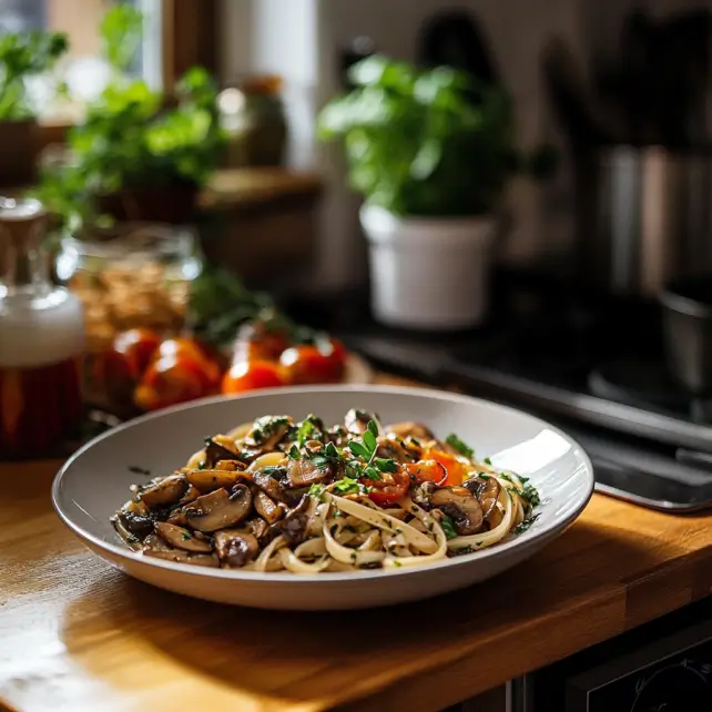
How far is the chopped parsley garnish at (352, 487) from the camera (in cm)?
94.9
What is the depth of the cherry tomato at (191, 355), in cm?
124.5
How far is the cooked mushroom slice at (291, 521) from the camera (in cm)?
93.5
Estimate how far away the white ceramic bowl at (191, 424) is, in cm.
102.7
